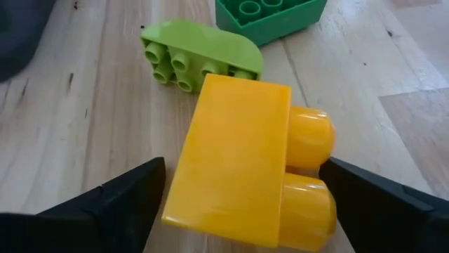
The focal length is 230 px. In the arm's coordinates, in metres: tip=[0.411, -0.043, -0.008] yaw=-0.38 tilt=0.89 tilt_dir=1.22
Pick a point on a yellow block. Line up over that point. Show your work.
Yellow block: pixel (241, 163)
Spot straight below the gripper: (247, 168)
Offset right in the picture ≈ -0.003 m
Offset up in the picture ≈ -0.009 m (measured in the arm's xy plane; from this camera angle, the point appears above the landing spot)
Picture right, in the arm's axes = (cos(yaw), sin(yaw)) = (cos(-0.38), sin(-0.38)) = (0.929, -0.371)
Picture up, in the arm's axes = (-sin(yaw), cos(yaw)) = (0.371, 0.929)
Move = offset right × picture right + offset up × picture up = -0.003 × (0.929, -0.371) + (-0.009) × (0.371, 0.929) = (-0.006, -0.007) m
New position = tip + move = (0.411, -0.043) + (-0.006, -0.007) = (0.405, -0.050) m
Distance to move = √((-0.006)² + (-0.007)²) = 0.009 m
Lined up already (within 0.02 m)? 0.009 < 0.02, so yes
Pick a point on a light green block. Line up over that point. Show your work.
Light green block: pixel (201, 54)
Spot straight below the gripper: (247, 168)
Offset right in the picture ≈ -0.020 m
Offset up in the picture ≈ 0.046 m
Picture right, in the arm's axes = (cos(yaw), sin(yaw)) = (cos(-0.38), sin(-0.38)) = (0.929, -0.371)
Picture up, in the arm's axes = (-sin(yaw), cos(yaw)) = (0.371, 0.929)
Move = offset right × picture right + offset up × picture up = -0.020 × (0.929, -0.371) + 0.046 × (0.371, 0.929) = (-0.002, 0.050) m
New position = tip + move = (0.411, -0.043) + (-0.002, 0.050) = (0.409, 0.007) m
Distance to move = √((-0.002)² + 0.050²) = 0.050 m
Lined up already (within 0.02 m)? 0.050 ≥ 0.02, so no
